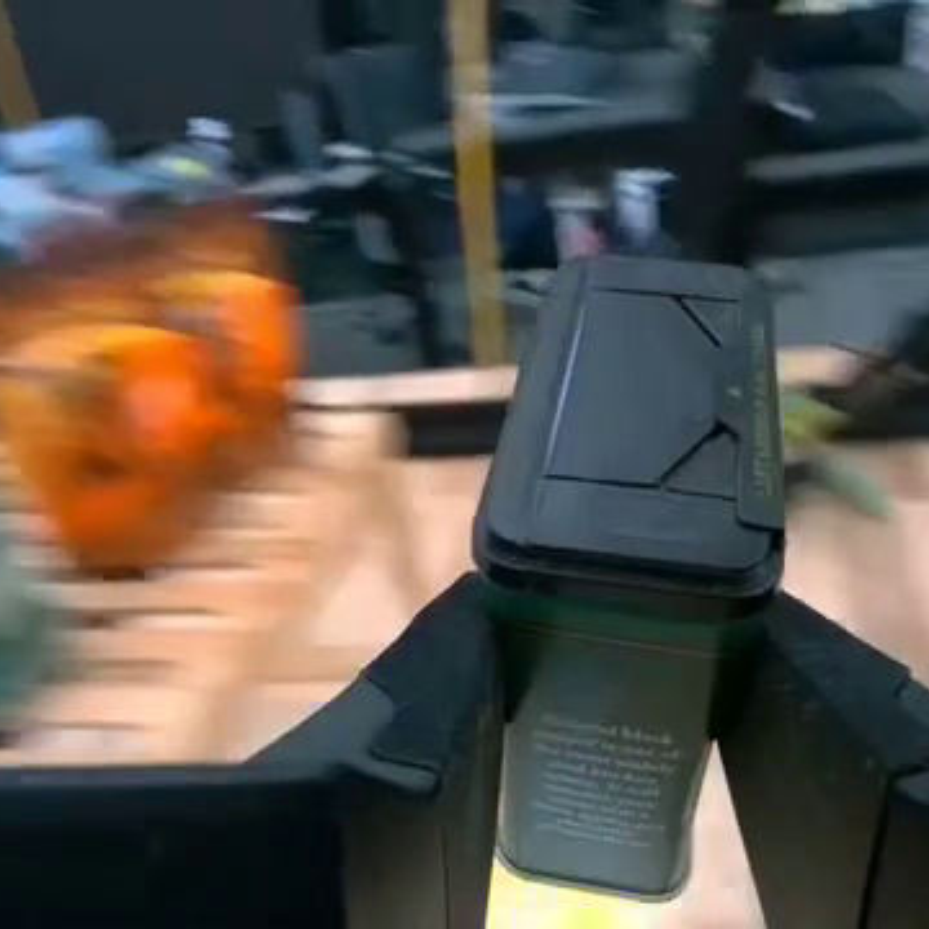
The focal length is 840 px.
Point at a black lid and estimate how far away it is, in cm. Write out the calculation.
Position in the image: (633, 494)
Opposite edges: (507, 420), (780, 435)
Span in pixels = √((780 − 507)² + (435 − 420)²) = 273 px
Physical span ≈ 3.0 cm
Depth = focal length × physical span / span in pixels = 840 × 3.0 / 273 = 9.2 cm
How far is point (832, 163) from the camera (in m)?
0.988
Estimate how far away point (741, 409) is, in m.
0.092
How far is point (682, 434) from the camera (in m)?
0.089
